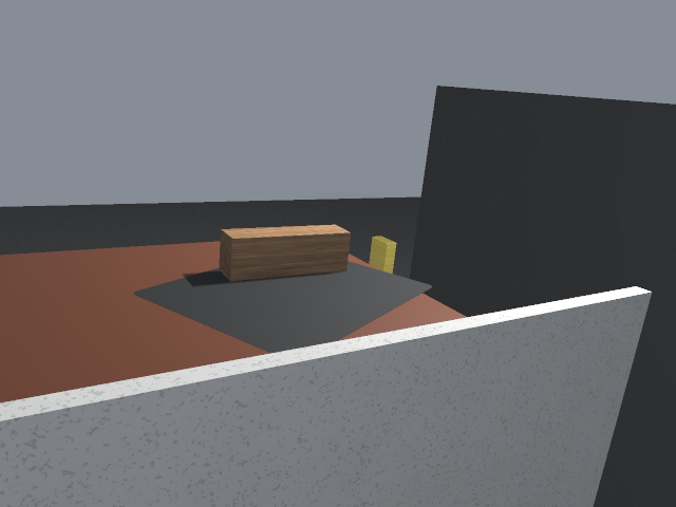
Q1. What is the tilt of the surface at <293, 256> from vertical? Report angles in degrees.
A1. 0

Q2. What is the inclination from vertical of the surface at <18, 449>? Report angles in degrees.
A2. 0

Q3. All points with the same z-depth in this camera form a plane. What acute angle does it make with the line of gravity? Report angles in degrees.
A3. 16

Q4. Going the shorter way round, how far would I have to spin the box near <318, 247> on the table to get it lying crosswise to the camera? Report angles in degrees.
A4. 30

